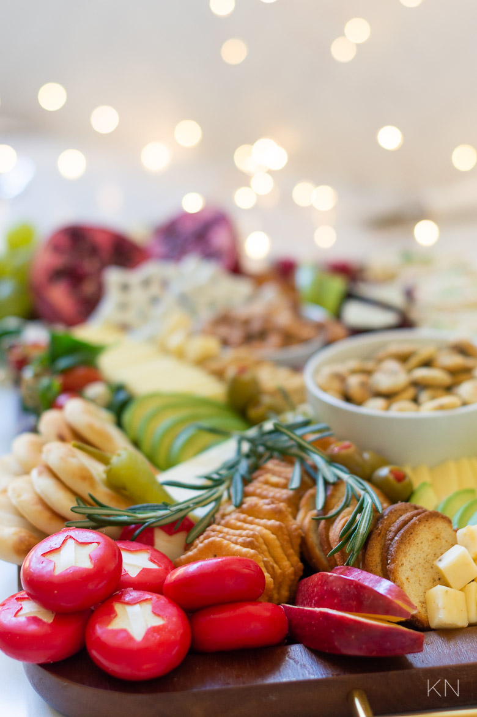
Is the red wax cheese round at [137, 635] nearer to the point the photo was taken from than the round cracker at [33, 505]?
yes
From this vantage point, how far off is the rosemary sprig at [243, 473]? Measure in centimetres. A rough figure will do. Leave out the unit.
49
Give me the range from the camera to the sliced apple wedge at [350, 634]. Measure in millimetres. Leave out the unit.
377
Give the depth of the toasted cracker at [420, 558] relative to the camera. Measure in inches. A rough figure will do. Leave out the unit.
16
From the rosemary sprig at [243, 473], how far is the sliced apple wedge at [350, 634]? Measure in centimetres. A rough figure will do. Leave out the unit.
13
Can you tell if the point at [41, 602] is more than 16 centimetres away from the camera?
yes
